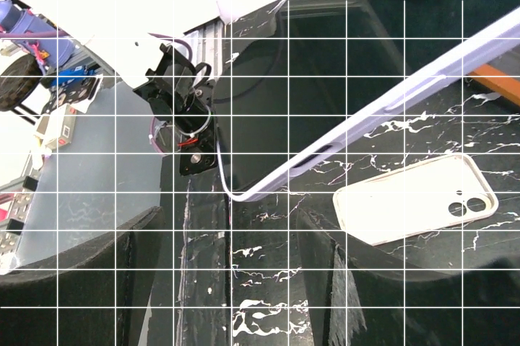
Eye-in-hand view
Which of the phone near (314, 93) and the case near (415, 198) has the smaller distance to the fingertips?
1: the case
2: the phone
2
